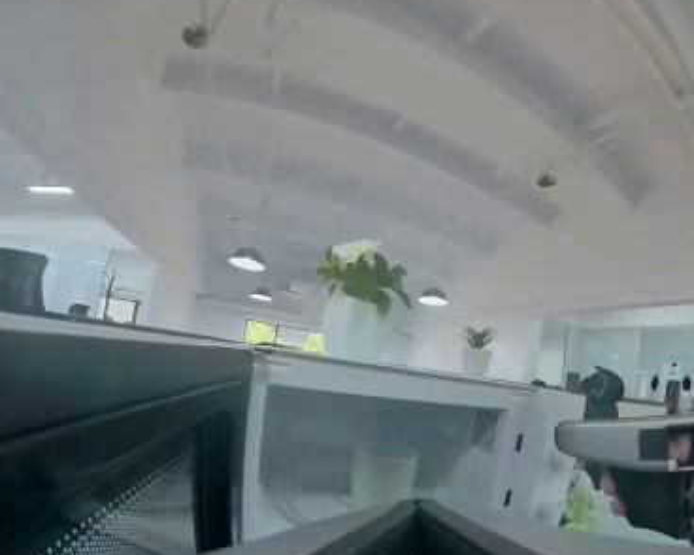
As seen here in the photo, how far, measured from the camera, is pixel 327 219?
4.869 m

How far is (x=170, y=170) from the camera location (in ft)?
13.317

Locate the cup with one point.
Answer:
(385,478)

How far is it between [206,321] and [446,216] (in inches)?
204.22

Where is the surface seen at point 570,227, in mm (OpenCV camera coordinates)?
(3189, -925, 3482)

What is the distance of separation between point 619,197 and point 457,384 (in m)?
4.238

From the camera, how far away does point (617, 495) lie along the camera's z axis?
0.090 meters

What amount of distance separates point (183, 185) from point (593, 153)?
5510 mm

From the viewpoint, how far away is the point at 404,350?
238.12 inches

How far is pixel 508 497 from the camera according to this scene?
10.01 inches

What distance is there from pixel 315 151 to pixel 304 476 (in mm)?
3987

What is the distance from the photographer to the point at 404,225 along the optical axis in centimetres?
465.7

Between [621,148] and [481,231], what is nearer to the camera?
[621,148]

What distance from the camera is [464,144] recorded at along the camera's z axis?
10.435ft

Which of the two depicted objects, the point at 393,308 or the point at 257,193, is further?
the point at 257,193

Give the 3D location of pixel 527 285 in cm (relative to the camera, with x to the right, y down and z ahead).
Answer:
(282.6, 1.6, 399.3)

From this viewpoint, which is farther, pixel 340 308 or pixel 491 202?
pixel 491 202

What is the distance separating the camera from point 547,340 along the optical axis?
3951mm
